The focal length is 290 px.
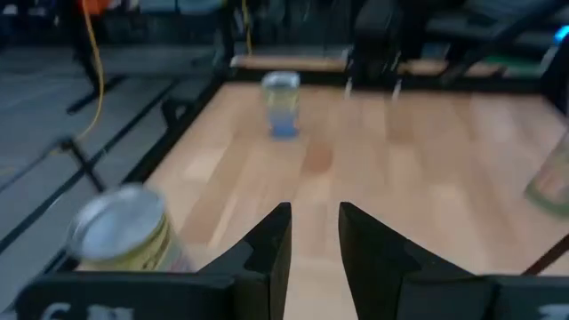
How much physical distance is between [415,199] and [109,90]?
10.192 feet

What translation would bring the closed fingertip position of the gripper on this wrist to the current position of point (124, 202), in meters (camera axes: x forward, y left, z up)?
(0.116, 0.139, -0.012)

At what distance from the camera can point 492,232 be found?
1.170ft

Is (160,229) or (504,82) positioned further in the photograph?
(504,82)

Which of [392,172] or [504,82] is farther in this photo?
[504,82]

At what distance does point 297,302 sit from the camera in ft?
0.841

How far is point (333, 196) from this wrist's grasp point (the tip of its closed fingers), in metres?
0.313

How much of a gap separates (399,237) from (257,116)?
54.5cm

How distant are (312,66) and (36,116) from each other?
9.015ft

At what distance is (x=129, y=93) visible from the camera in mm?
2661

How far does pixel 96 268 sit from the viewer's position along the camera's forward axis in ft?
0.648

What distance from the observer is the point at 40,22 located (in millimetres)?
2054

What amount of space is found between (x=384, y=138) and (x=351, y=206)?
0.453 metres

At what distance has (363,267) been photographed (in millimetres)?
79

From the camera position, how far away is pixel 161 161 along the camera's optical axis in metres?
0.493

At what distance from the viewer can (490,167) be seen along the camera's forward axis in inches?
17.69

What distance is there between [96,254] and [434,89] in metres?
0.683

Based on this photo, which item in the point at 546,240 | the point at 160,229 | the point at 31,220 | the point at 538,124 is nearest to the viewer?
the point at 160,229

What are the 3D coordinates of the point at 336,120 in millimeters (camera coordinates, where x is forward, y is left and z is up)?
(576, -98, 85)

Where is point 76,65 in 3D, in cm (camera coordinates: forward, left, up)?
(330.9, 245.7, 113.7)

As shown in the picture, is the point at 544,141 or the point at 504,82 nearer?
the point at 544,141

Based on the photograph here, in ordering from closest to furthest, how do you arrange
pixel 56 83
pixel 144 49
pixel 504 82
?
pixel 504 82 < pixel 56 83 < pixel 144 49

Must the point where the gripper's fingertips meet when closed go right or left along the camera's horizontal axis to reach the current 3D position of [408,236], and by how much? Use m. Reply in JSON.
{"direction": "right", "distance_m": 0.142}

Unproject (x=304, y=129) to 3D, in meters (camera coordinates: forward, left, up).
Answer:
(0.554, -0.033, 0.065)

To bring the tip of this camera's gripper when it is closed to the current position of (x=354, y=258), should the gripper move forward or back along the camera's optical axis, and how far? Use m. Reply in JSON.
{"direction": "back", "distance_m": 0.024}

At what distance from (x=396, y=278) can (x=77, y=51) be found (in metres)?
2.920

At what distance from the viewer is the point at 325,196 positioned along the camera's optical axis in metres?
0.416
